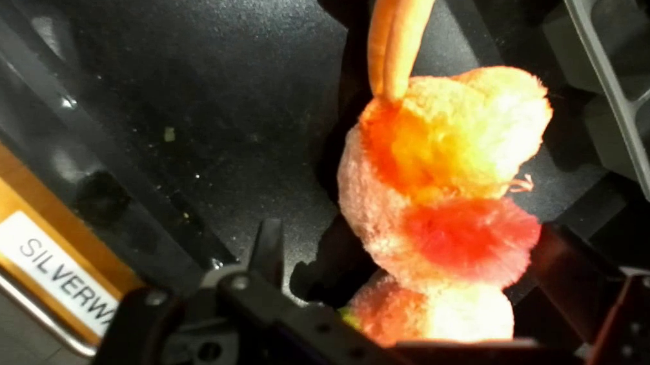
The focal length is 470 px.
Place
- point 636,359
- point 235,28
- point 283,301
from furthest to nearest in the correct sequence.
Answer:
point 235,28
point 283,301
point 636,359

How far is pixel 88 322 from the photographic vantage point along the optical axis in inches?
6.43

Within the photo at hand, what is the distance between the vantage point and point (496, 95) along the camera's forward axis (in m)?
0.199

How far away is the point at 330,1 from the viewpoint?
0.791 feet

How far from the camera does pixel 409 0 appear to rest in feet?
0.639

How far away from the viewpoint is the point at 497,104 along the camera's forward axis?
7.73 inches

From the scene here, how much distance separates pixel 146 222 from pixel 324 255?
0.378 feet

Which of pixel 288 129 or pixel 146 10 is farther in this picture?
pixel 288 129

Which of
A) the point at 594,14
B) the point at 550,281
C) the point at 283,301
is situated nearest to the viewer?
the point at 283,301

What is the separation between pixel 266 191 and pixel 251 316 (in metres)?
0.154

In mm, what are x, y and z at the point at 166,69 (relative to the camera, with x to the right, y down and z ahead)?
(-75, -53, 223)

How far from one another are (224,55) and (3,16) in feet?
0.293

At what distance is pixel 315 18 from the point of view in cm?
24.1

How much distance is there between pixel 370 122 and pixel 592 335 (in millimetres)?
123

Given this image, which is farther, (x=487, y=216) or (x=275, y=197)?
(x=275, y=197)

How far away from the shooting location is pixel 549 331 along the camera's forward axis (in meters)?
0.297

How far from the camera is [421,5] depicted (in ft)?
0.641

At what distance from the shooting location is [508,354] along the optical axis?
9.4 cm

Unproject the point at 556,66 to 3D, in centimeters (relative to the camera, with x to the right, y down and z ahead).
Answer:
(13.9, -7.0, 28.6)

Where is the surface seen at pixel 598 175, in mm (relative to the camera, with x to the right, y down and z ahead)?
(187, -5, 323)

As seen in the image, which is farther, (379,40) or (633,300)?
(379,40)

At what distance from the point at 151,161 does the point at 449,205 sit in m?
0.142

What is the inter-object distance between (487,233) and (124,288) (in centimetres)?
14.1
